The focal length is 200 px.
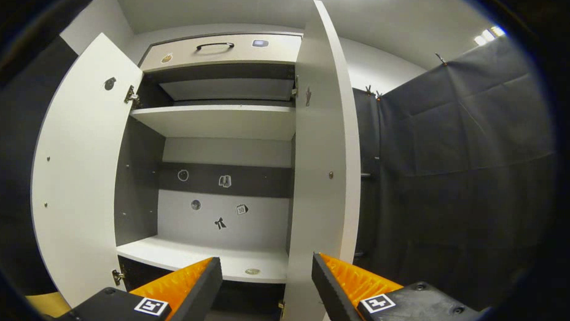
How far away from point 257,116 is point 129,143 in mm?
386

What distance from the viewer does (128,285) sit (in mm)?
330

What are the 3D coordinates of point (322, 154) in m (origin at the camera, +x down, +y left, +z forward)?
(-0.009, -0.048, 0.245)

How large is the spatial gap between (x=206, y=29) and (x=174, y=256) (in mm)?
1978

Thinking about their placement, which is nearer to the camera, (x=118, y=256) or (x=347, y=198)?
(x=347, y=198)

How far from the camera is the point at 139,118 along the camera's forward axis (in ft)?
1.503

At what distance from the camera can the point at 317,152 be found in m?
0.266

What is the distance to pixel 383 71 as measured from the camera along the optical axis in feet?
4.919

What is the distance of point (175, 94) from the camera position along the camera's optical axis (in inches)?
24.94

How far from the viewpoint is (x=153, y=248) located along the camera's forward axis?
1.464 feet

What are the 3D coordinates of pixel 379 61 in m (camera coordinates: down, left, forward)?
(-1.105, -0.956, 1.551)

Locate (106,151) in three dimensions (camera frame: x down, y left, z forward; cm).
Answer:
(-3.2, 42.6, 32.9)

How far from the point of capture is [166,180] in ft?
2.188

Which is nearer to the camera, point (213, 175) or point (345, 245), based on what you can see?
point (345, 245)

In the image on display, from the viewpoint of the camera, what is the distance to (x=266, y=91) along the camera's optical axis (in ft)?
2.169

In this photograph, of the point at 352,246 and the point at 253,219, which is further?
the point at 253,219

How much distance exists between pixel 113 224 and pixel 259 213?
1.633 ft

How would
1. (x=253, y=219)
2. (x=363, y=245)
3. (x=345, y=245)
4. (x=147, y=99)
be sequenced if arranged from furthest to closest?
(x=363, y=245) > (x=253, y=219) > (x=147, y=99) > (x=345, y=245)

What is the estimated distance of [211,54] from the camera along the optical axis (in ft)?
1.502

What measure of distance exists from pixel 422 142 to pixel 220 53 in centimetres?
104.0

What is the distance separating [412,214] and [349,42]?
1.790 meters

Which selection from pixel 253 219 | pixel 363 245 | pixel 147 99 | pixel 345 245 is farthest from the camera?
pixel 363 245

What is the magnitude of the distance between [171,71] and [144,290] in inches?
23.69
